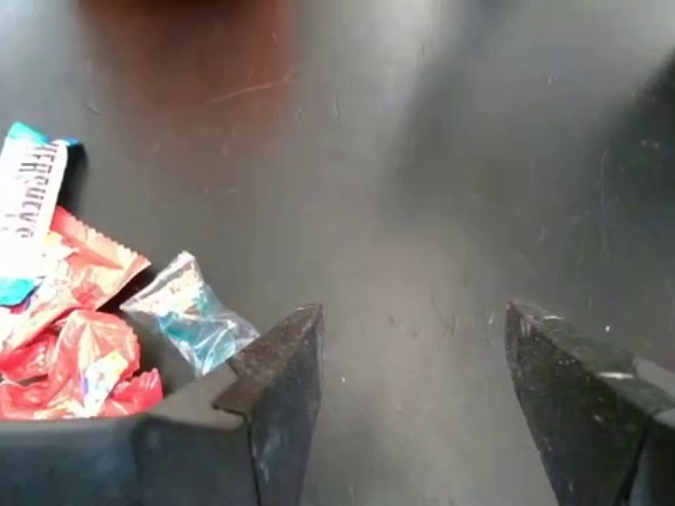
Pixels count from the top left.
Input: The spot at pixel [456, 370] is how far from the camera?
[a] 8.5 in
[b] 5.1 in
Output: a
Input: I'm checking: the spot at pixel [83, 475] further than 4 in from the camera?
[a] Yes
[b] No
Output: b
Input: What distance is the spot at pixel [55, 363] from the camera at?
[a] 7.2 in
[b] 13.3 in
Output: a
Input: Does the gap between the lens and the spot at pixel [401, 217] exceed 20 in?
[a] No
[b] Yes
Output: a
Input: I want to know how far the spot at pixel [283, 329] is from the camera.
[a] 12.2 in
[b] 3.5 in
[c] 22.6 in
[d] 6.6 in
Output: b
